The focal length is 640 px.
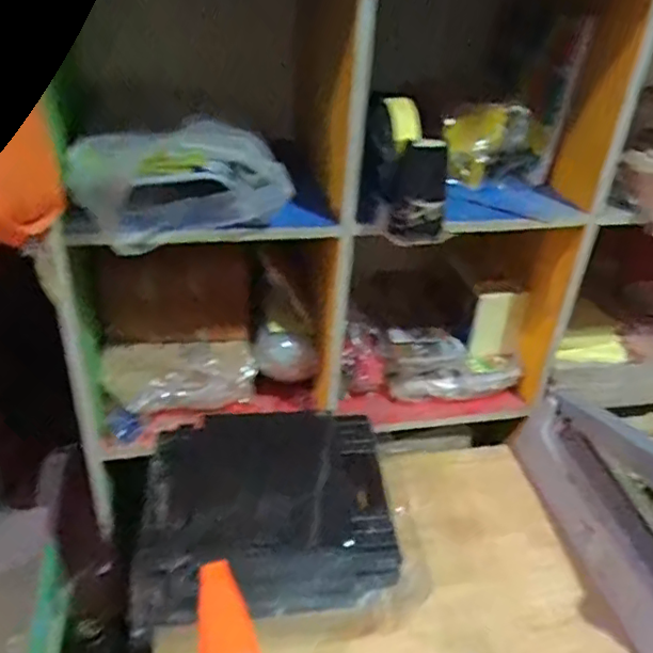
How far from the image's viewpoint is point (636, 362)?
2.963 feet

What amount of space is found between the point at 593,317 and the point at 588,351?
0.222ft

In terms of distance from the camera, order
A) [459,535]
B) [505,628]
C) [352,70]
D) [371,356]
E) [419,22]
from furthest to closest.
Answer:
[419,22] > [371,356] > [459,535] > [505,628] > [352,70]

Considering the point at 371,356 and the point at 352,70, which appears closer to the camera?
the point at 352,70

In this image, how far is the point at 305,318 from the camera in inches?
32.92

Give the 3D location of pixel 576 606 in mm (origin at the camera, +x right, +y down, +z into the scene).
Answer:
(275, 308, 705)

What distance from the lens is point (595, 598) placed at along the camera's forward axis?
70.6 cm

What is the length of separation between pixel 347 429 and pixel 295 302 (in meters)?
0.177

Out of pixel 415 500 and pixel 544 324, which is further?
pixel 544 324

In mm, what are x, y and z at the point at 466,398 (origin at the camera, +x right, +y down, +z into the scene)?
(201, 103, 919)

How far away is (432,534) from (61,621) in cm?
46.4

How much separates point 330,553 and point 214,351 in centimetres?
32.3

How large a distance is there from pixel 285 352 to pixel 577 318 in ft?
1.449

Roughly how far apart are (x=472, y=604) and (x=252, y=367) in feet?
1.259

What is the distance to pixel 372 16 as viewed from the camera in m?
0.559

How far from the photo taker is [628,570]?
2.199 ft

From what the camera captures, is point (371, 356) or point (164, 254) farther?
point (371, 356)

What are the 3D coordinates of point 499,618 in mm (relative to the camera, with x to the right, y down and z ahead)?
(187, 315, 692)

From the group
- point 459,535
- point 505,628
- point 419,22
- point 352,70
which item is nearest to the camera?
point 352,70

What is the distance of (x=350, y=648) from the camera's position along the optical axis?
0.628 metres

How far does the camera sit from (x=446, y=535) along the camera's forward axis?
0.763 m

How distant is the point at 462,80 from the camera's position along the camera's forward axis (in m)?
0.994

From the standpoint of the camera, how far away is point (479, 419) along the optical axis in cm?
90.4
